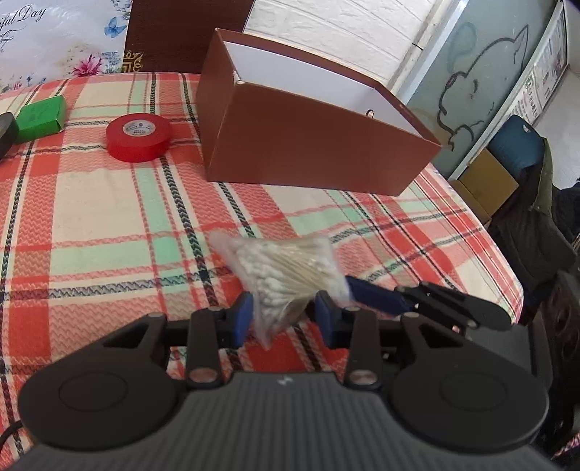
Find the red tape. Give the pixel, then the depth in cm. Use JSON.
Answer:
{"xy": [139, 137], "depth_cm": 22.4}

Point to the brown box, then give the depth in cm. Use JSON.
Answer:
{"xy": [290, 145], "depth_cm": 23.4}

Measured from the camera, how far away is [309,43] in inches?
18.83

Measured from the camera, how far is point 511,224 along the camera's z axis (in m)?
1.151

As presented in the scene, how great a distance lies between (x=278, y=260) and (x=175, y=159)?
16.1 cm

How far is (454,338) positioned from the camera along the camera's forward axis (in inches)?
2.77

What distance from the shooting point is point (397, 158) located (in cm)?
29.3

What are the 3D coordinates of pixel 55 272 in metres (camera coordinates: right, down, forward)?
(-0.150, 0.025, 0.130)

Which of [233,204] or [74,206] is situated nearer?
[74,206]

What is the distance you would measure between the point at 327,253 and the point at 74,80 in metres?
0.437

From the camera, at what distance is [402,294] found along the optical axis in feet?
0.594

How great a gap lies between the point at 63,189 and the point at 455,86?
3.696ft

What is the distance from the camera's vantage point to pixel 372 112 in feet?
1.329

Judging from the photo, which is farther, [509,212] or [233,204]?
[509,212]

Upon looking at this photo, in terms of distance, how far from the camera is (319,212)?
270mm

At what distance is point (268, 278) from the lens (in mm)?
151

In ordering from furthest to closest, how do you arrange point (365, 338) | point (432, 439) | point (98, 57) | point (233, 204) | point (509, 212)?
point (509, 212)
point (98, 57)
point (233, 204)
point (365, 338)
point (432, 439)

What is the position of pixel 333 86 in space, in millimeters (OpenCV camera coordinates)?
(80, -233, 378)
